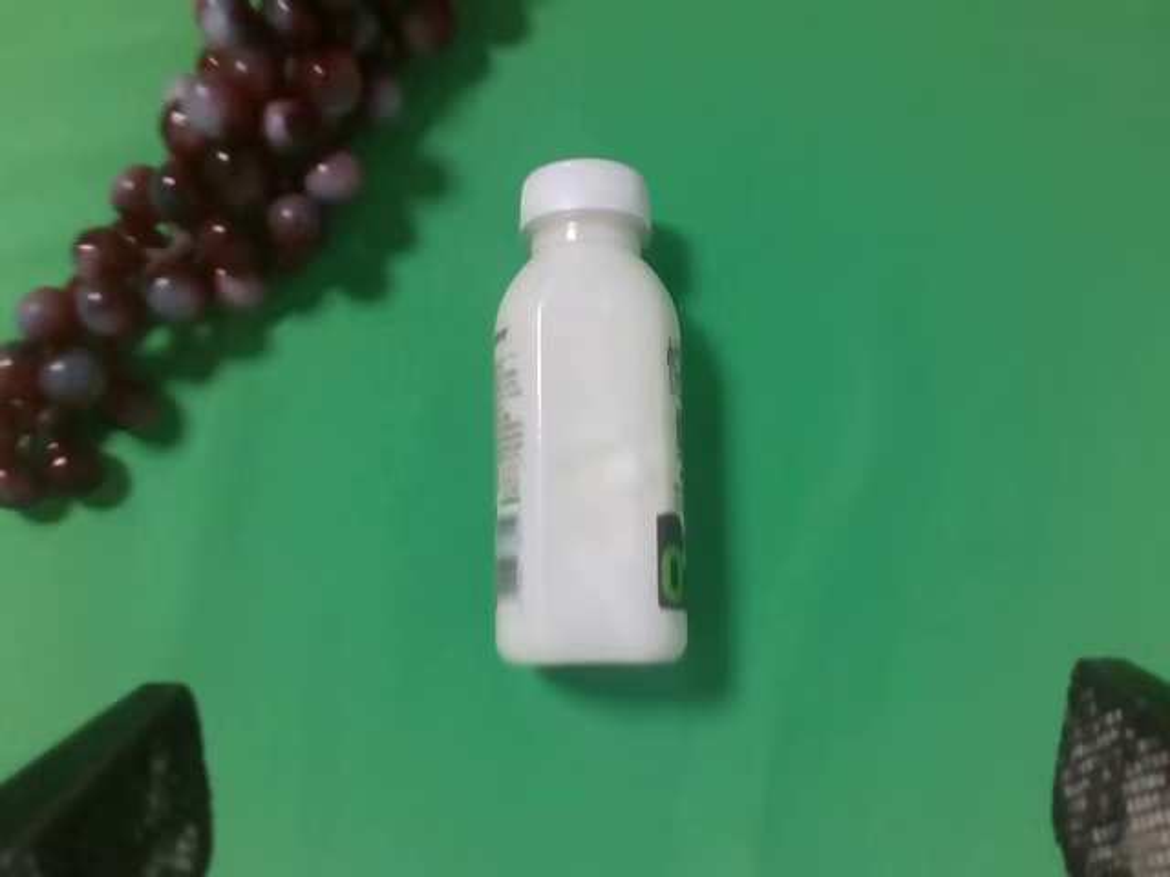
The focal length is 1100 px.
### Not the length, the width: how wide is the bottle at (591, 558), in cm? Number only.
5.4

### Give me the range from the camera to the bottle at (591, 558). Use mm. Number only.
306

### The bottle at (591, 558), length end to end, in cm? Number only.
14.6

